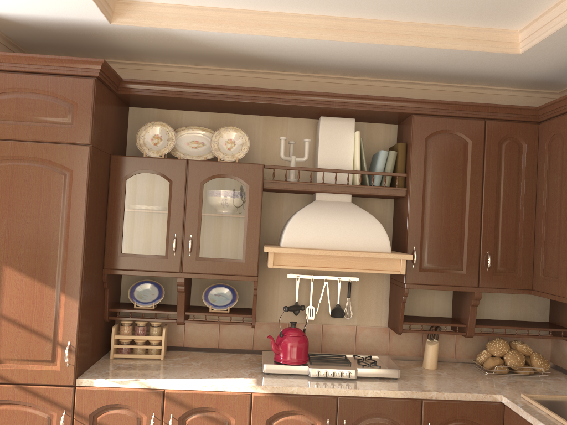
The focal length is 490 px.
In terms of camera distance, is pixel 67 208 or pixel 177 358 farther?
pixel 177 358

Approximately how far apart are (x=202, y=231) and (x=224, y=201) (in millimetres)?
195

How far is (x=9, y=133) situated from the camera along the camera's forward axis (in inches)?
89.0

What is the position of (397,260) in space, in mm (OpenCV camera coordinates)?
(586, 250, 2530)

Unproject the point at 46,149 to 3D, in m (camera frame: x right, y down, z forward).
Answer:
(-1.09, -0.29, 2.27)

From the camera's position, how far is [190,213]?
2589mm

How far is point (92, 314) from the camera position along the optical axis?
2.43 metres

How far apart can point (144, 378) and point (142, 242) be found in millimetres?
689

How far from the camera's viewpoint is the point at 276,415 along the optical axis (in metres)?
2.29

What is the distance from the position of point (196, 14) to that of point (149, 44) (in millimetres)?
380

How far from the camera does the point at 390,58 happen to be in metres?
2.59

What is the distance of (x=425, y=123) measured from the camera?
8.76 feet

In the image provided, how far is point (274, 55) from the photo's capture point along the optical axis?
262 cm

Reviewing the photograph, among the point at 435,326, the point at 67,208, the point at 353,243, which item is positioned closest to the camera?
the point at 67,208

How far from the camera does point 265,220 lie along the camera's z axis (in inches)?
115

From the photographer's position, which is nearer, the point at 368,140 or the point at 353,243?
the point at 353,243

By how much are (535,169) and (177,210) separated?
1.96 m

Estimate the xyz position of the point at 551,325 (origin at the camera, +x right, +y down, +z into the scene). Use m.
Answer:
(1.56, 0.66, 2.86)

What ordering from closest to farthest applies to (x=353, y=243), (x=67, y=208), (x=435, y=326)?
1. (x=67, y=208)
2. (x=353, y=243)
3. (x=435, y=326)

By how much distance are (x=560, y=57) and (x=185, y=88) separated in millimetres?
1901

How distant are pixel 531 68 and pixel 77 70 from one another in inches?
90.4

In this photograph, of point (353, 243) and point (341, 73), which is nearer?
point (353, 243)

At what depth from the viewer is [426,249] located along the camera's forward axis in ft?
8.72
